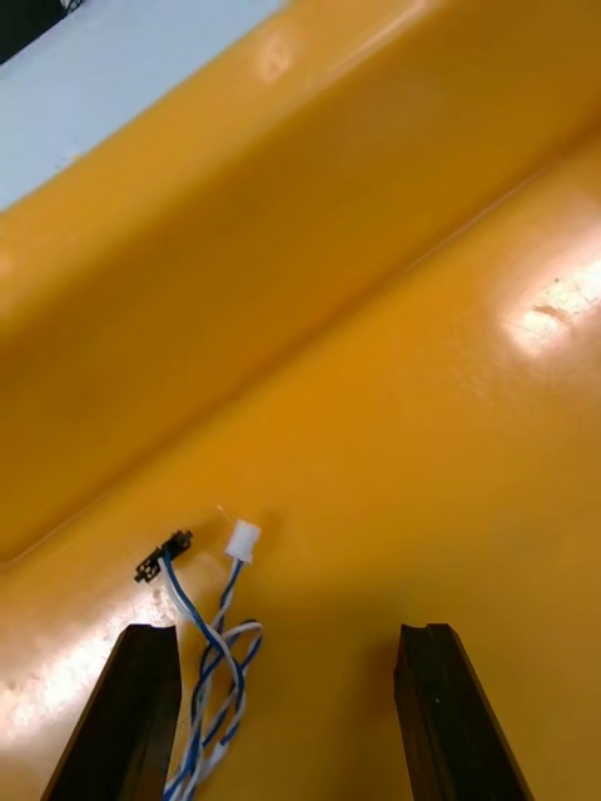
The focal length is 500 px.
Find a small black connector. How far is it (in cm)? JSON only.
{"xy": [175, 543], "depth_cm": 11.6}
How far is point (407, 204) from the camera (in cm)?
10.0
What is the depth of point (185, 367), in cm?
10.0
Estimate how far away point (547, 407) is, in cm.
11.4
